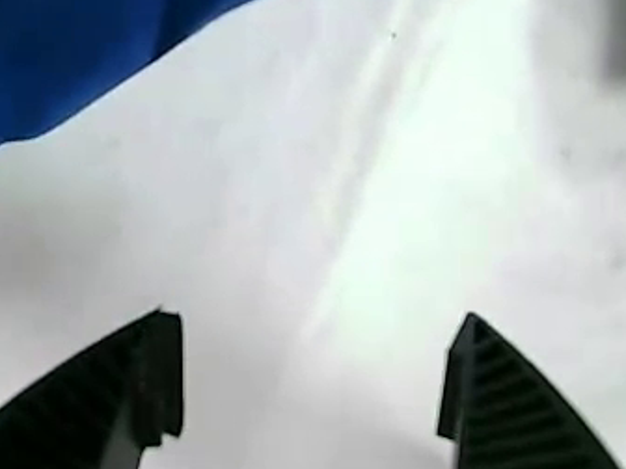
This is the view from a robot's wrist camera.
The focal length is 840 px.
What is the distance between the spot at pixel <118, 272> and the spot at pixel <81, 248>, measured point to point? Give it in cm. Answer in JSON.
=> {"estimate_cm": 1.1}
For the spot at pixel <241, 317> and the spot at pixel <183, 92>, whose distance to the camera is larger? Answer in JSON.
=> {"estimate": "spot at pixel <241, 317>"}
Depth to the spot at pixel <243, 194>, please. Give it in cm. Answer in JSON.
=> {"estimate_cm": 19.2}
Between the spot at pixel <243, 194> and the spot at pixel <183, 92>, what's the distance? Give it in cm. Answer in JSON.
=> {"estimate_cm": 2.8}
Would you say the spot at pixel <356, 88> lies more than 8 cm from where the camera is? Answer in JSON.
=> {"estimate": true}
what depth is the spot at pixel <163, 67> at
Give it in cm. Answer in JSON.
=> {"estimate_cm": 17.5}
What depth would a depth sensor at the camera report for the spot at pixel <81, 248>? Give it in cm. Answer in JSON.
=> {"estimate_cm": 19.3}
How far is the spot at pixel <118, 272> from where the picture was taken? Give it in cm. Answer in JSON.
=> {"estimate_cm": 19.8}
